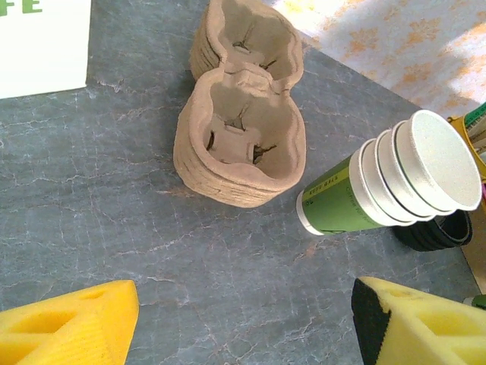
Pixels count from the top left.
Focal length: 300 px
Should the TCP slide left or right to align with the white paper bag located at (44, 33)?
Relative to the gripper, the white paper bag located at (44, 33) is on the left.
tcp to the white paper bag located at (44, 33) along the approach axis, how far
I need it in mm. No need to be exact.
Depth-wise, along the approach, the white paper bag located at (44, 33) lies in front of the fingers by 159 mm.
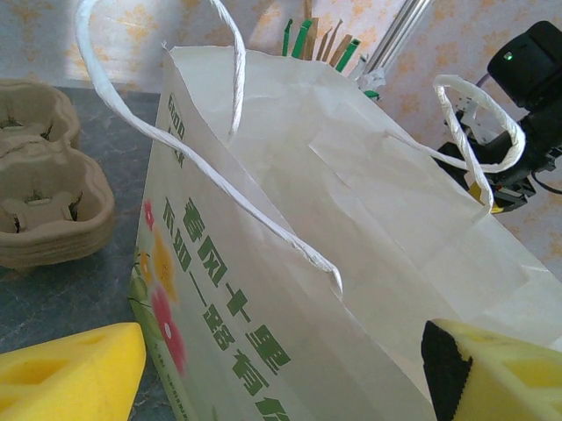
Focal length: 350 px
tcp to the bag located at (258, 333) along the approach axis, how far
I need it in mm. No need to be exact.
Depth-wise, along the approach, the bag located at (258, 333) lies in front of the fingers by 36 mm.
